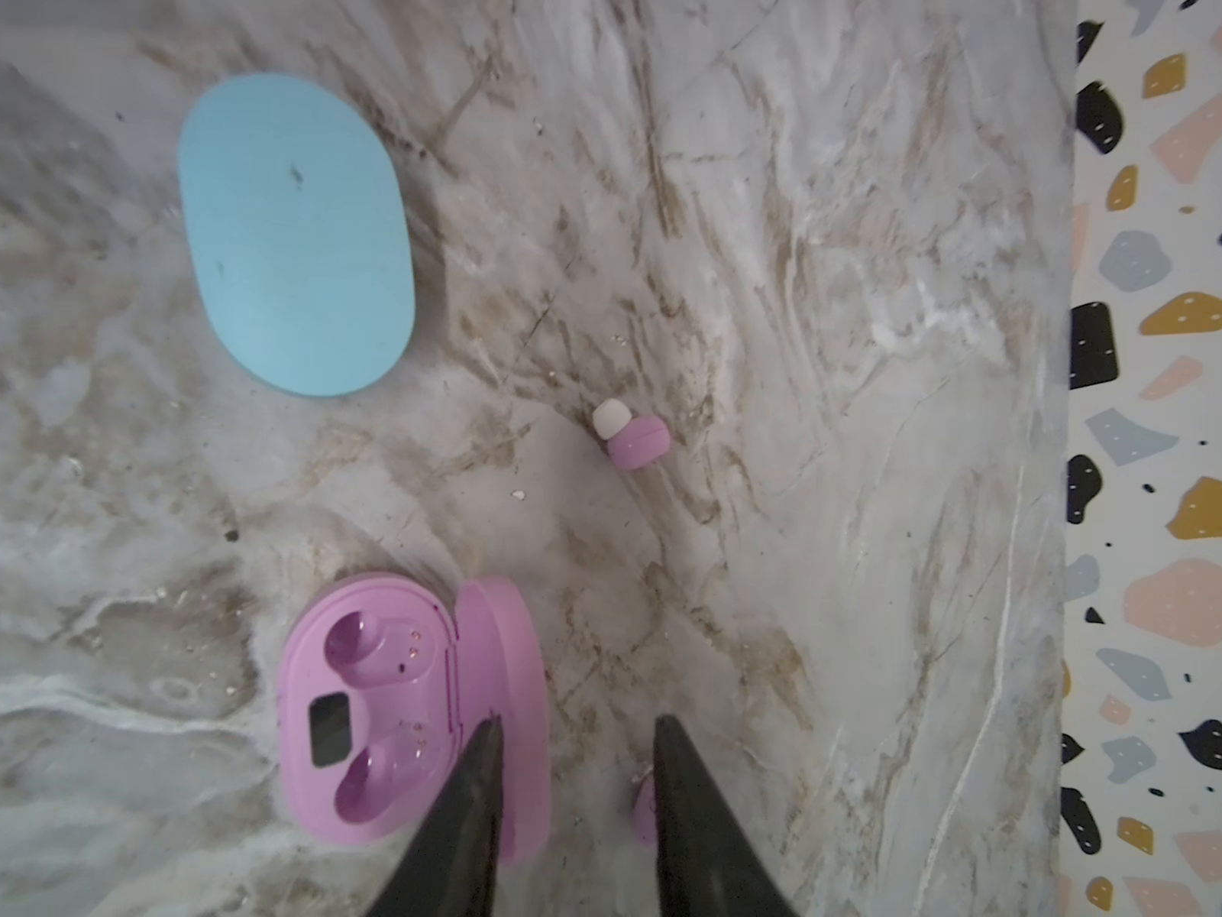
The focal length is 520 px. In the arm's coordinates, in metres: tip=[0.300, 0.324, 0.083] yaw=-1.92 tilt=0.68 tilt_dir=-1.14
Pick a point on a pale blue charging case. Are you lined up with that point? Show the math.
Pale blue charging case: at (288, 183)
Going straight down, the gripper lands at: (567, 741)
Error right in the image ~ -0.045 m
Error up in the image ~ 0.100 m
Image right, in the arm's axes = (cos(yaw), sin(yaw)) = (cos(-1.92), sin(-1.92)) = (-0.342, -0.940)
Image up, in the arm's axes = (-sin(yaw), cos(yaw)) = (0.940, -0.342)
Move = error right * image right + error up * image up = -0.045 * (-0.342, -0.940) + 0.100 * (0.940, -0.342) = (0.109, 0.008) m
Goal = tip + move = (0.300, 0.324) + (0.109, 0.008) = (0.409, 0.332) m
Distance to move = sqrt(0.109**2 + 0.008**2) = 0.109 m
Lined up (within 0.02 m)? 0.109 >= 0.02, so no
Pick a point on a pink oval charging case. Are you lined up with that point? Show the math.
Pink oval charging case: at (395, 673)
Going straight down, the gripper lands at: (567, 741)
Error right in the image ~ -0.021 m
Error up in the image ~ 0.000 m
Image right, in the arm's axes = (cos(yaw), sin(yaw)) = (cos(-1.92), sin(-1.92)) = (-0.342, -0.940)
Image up, in the arm's axes = (-sin(yaw), cos(yaw)) = (0.940, -0.342)
Move = error right * image right + error up * image up = -0.021 * (-0.342, -0.940) + 0.000 * (0.940, -0.342) = (0.007, 0.020) m
Goal = tip + move = (0.300, 0.324) + (0.007, 0.020) = (0.307, 0.344) m
Distance to move = sqrt(0.007**2 + 0.020**2) = 0.021 m
Lined up (within 0.02 m)? 0.021 >= 0.02, so no
